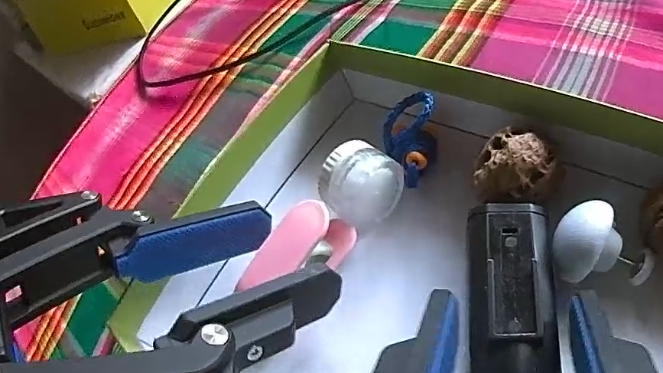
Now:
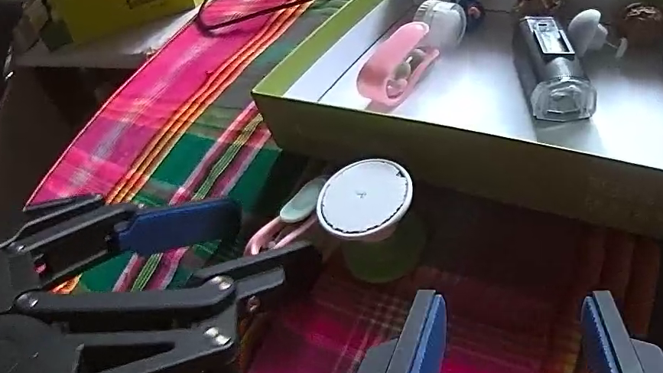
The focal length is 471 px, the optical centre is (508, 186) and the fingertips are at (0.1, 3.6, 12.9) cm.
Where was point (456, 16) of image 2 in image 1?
[386, 177]
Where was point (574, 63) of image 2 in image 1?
[543, 353]
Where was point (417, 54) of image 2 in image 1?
[317, 254]
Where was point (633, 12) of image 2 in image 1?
out of view
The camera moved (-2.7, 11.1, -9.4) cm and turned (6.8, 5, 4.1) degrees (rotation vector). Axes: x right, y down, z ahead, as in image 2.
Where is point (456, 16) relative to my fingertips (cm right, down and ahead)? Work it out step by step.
In image 1: (386, 177)
Lens distortion: small
With the camera's turn undone = (386, 177) rotated by (-6.8, -5, -4.1) degrees = (342, 244)
Disparity in y = 244 - 16 = 228 px
Pixels from centre = 244 - 186 = 58 px
Depth = (focal length × move down - pixels from centre × move ahead) / disparity = (471 × 11.1 - 58 × (-9.4)) / 228 = (5228.1 - (-545.2)) / 228 = 5773.3 / 228 = 25.3 cm
Right of the camera ≈ -3.0 cm
Down from the camera ≈ -9.6 cm
From the fingertips = (right, down, depth) - fingertips = (-3.0, -9.6, 25.3) - (0.1, 3.6, 12.9) = (-3.1, -13.2, 12.4) cm
Between the fingers? no
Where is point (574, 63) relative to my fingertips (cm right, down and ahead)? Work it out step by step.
In image 1: (543, 353)
Lens distortion: small
With the camera's turn undone = (543, 353) rotated by (-6.8, -5, -4.1) degrees = (517, 417)
Disparity in y = 417 - 63 = 354 px
Pixels from centre = 417 - 186 = 231 px
Depth = (focal length × move down - pixels from centre × move ahead) / disparity = (471 × 11.1 - 231 × (-9.4)) / 354 = (5228.1 - (-2171.4)) / 354 = 7399.5 / 354 = 20.9 cm
Right of the camera ≈ 3.0 cm
Down from the camera ≈ -5.6 cm
From the fingertips = (right, down, depth) - fingertips = (3.0, -5.6, 20.9) - (0.1, 3.6, 12.9) = (2.9, -9.2, 8.0) cm
Between the fingers? no
